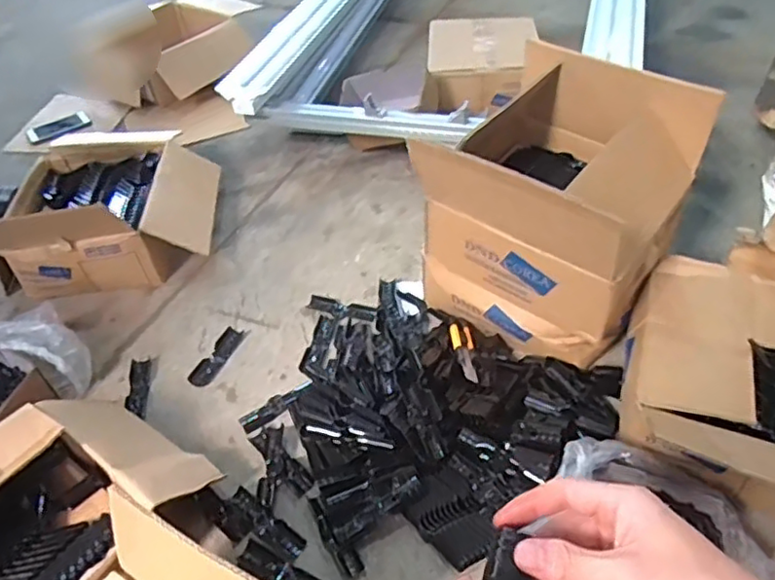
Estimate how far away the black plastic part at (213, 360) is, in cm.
110.8
